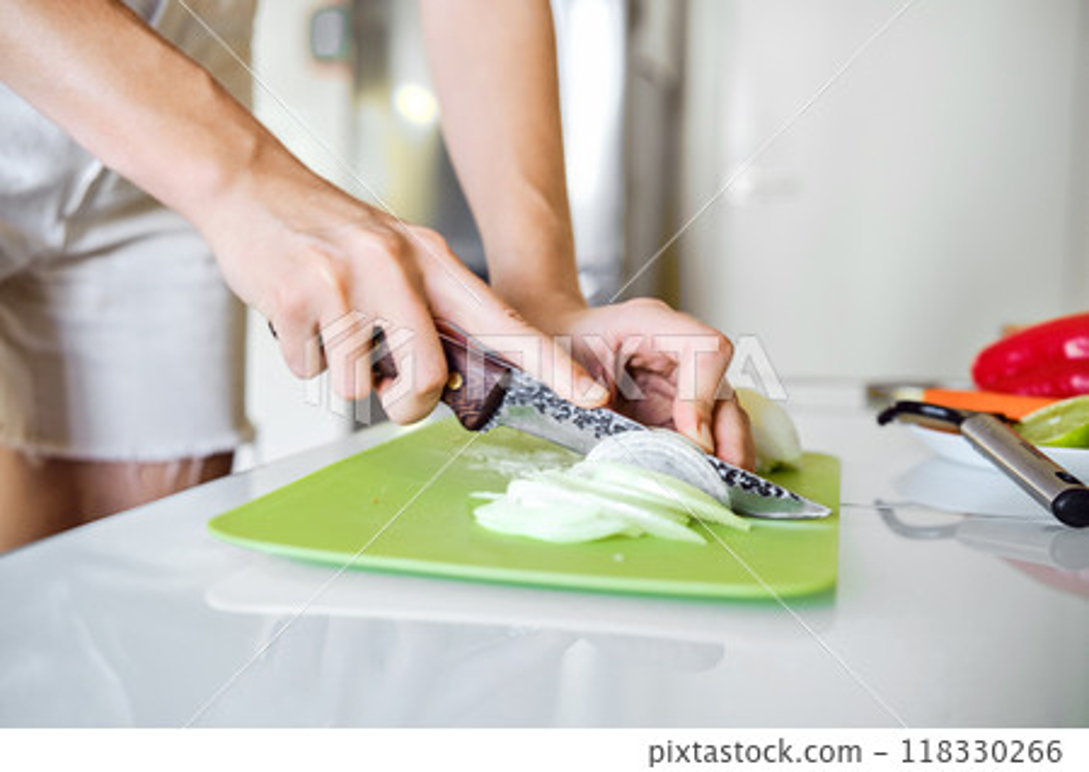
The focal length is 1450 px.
Relative to the camera, the green cutting board sits at a depth of 71.1 cm.
Measured from the camera, the knife is 82.8 cm away.
The distance from the knife @ (567, 422) to the green cutting board @ (446, 536) is 14.2 cm.
The surface at (250, 540) lies at roughly 69.8 cm from the camera.
The segment joining the surface at (596, 422) and the surface at (250, 540) has a length of 21.3 cm.
The distance from the camera to the surface at (209, 303) is 100.3 cm.
As the crow flies, the surface at (531, 497) to the surface at (209, 303) is 38.3 cm.
